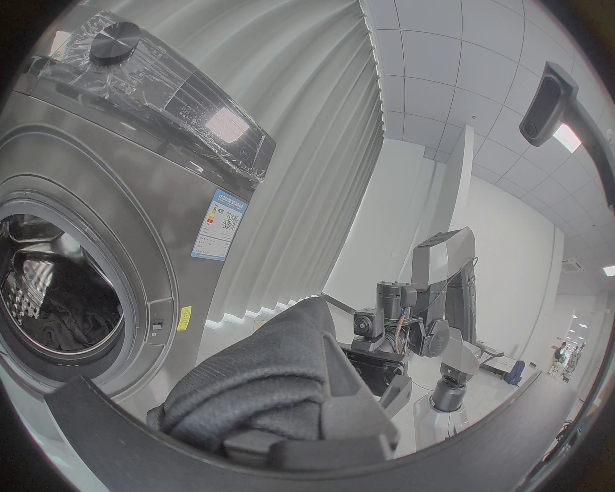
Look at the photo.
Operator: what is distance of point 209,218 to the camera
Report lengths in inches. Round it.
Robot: Looks like 9 in.
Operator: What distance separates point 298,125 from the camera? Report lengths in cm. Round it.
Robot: Approximately 83 cm.
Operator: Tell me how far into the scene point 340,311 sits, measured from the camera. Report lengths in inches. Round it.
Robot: Looks like 90 in.
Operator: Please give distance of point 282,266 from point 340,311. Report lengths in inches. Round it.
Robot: They're about 57 in apart.
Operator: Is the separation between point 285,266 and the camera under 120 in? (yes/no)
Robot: Yes
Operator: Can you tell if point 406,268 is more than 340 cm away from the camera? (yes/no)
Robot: No
